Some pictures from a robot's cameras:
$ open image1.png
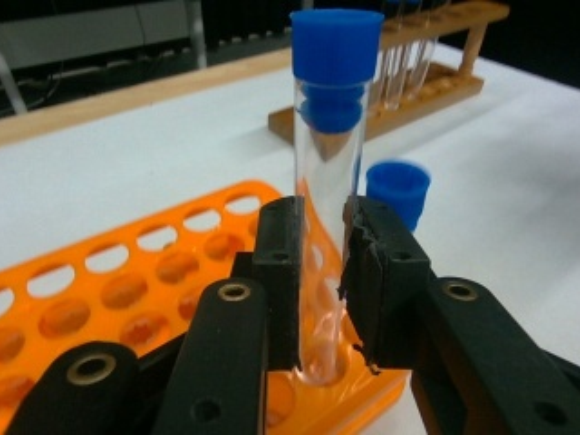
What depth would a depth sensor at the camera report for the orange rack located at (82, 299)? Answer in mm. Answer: 150 mm
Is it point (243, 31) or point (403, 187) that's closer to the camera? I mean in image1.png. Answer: Point (403, 187)
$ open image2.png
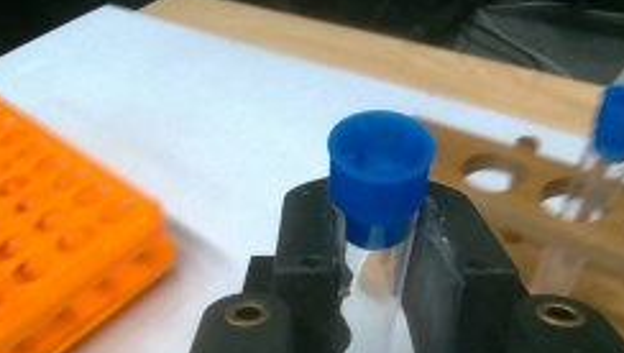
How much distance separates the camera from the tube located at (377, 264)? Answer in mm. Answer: 84 mm
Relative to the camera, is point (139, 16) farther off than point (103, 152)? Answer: Yes
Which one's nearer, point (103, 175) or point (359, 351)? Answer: Point (359, 351)
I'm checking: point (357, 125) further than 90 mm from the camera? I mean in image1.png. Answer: No
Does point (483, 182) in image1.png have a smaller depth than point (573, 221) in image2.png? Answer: No
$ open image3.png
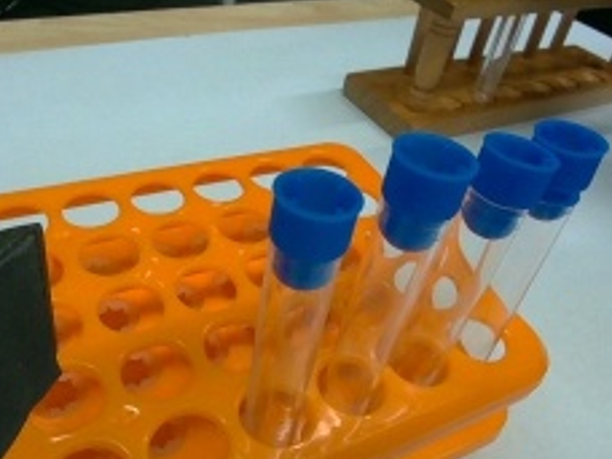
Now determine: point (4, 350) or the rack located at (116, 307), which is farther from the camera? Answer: The rack located at (116, 307)
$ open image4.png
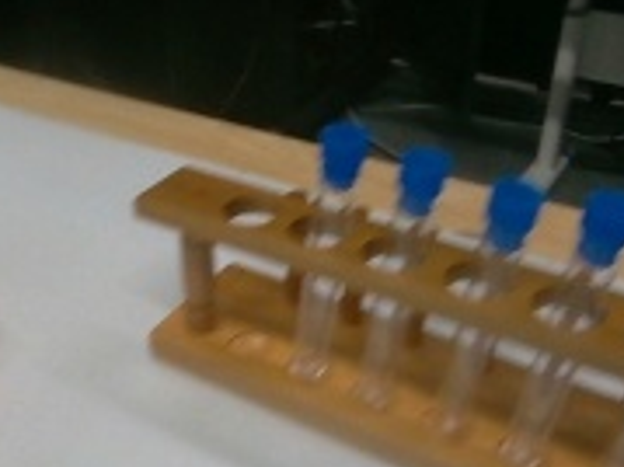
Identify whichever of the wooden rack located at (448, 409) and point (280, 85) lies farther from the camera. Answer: Point (280, 85)
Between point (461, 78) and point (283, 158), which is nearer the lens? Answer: Point (283, 158)
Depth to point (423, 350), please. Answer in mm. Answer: 332 mm
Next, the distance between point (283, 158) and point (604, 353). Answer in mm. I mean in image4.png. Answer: 361 mm
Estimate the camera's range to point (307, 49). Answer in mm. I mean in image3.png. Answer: 432 mm
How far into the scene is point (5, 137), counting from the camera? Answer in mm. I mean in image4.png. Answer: 542 mm
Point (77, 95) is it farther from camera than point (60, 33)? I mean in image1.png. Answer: Yes
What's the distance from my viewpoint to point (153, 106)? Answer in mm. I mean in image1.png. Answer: 381 mm
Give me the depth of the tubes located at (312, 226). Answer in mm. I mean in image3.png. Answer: 100 mm
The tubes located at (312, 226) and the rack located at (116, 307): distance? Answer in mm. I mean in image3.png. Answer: 88 mm
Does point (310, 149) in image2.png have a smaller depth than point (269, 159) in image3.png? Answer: No
